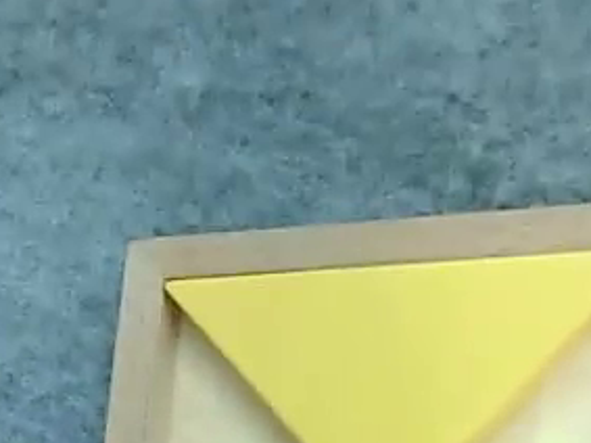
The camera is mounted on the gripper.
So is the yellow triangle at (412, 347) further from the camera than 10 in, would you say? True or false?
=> false
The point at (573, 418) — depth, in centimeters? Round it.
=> The point at (573, 418) sits about 16 cm away.
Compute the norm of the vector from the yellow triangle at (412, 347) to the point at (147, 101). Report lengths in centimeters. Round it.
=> The distance is about 9 cm.
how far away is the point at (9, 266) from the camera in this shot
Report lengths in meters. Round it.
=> Roughly 0.22 m from the viewpoint.
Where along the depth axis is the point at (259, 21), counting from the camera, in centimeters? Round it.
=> Depth: 22 cm.
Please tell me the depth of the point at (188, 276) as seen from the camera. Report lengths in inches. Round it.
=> Close to 8 in.
